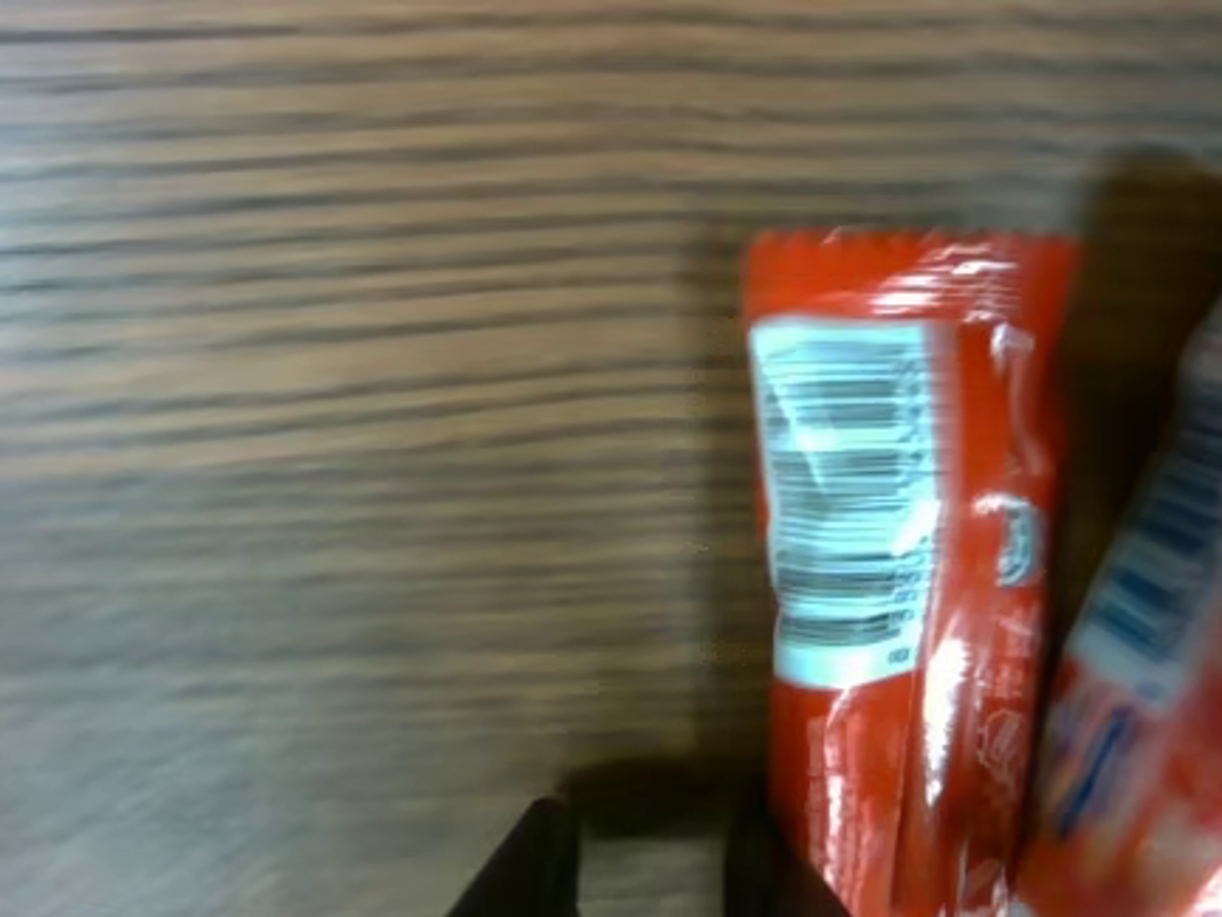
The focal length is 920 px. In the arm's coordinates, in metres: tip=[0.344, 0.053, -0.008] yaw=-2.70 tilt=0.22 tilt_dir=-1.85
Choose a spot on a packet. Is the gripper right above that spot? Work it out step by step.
Packet: pixel (901, 323)
Going straight down, the gripper lands at: (644, 818)
Offset right in the picture ≈ 0.019 m
Offset up in the picture ≈ 0.054 m
Picture right, in the arm's axes = (cos(yaw), sin(yaw)) = (cos(-2.70), sin(-2.70)) = (-0.904, -0.427)
Picture up, in the arm's axes = (-sin(yaw), cos(yaw)) = (0.427, -0.904)
Move = offset right × picture right + offset up × picture up = 0.019 × (-0.904, -0.427) + 0.054 × (0.427, -0.904) = (0.006, -0.057) m
Target = tip + move = (0.344, 0.053) + (0.006, -0.057) = (0.350, -0.004) m
Distance to move = √(0.006² + (-0.057)²) = 0.057 m
Lined up (within 0.02 m)? 0.057 ≥ 0.02, so no
